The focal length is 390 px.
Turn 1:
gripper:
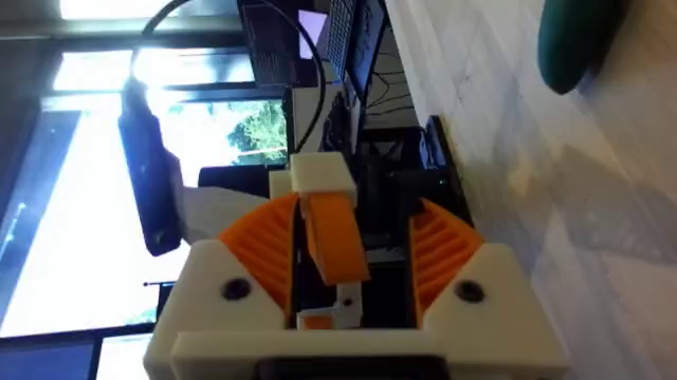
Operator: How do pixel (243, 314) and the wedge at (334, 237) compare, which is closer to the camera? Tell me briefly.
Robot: Pixel (243, 314), it seems.
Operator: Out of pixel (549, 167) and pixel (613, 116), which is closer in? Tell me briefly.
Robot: It's pixel (613, 116).
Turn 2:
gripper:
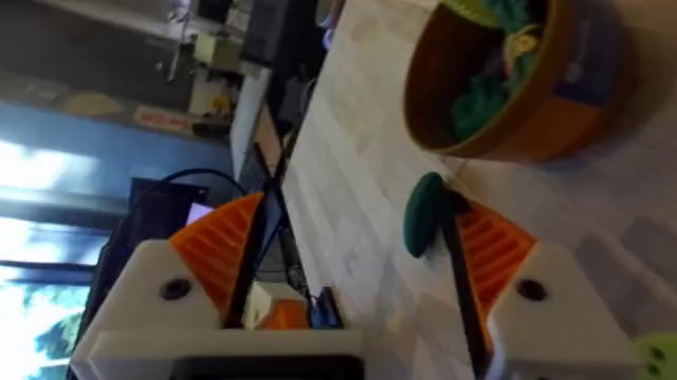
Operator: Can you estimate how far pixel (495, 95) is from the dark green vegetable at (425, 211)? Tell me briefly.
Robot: Approximately 0.152 metres.
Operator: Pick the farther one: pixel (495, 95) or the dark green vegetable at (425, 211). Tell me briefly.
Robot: Looks like the dark green vegetable at (425, 211).
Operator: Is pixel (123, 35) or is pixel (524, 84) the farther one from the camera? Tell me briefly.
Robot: Pixel (123, 35) lies farther out.
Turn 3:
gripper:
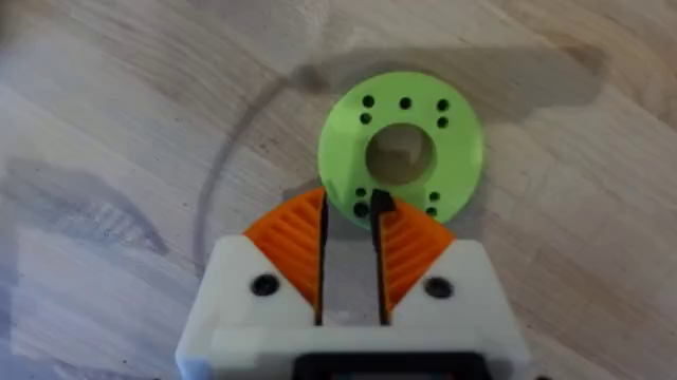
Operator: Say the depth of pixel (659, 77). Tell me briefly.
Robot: About 0.207 metres from the camera.
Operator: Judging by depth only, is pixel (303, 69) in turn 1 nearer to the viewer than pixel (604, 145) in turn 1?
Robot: no
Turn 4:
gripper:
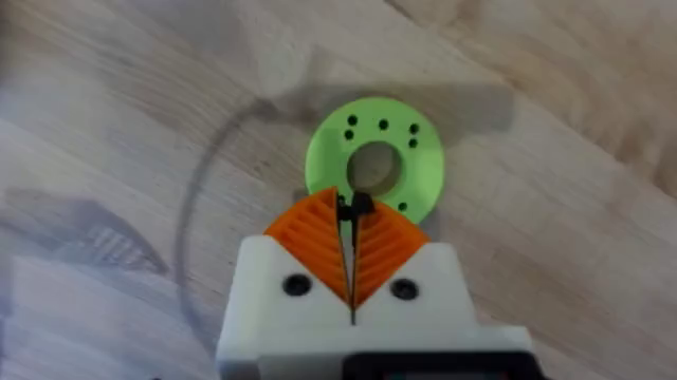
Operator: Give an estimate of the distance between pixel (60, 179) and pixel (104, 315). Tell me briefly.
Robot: Estimated: 0.097 metres.
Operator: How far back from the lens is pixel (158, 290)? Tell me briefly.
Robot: That's 0.264 metres.
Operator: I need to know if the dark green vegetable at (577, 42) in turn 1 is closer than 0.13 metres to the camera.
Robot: no
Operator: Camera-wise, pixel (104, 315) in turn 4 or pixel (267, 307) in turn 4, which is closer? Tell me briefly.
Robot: Pixel (267, 307) in turn 4, by the look of it.
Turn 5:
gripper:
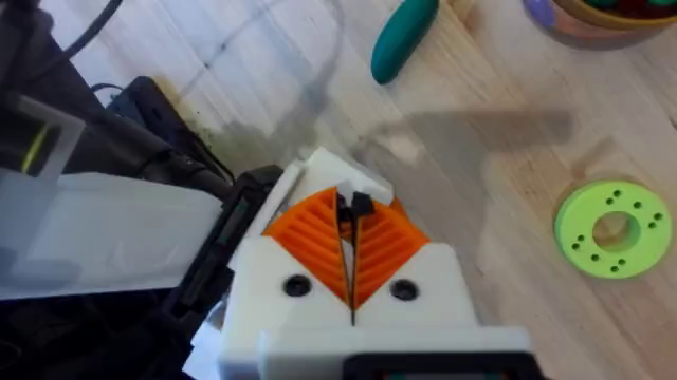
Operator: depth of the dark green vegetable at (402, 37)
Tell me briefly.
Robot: Maybe 0.338 metres.
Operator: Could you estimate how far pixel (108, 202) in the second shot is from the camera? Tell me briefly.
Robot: 3.135 metres from the camera.
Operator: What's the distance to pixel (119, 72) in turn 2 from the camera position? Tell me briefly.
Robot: Approximately 4.518 metres.
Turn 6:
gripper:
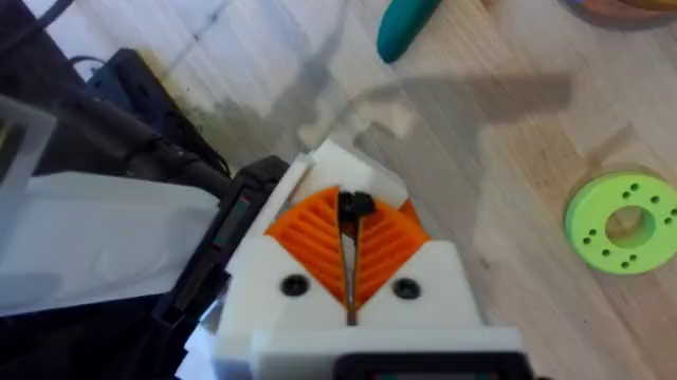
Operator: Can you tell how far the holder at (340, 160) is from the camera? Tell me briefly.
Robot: About 0.202 metres from the camera.
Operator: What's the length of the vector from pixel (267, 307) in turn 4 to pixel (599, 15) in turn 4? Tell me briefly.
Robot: Estimated: 0.271 metres.
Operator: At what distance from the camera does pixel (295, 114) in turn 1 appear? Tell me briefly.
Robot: About 2.256 metres.
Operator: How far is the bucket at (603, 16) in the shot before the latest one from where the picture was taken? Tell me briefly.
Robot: It's about 0.249 metres away.
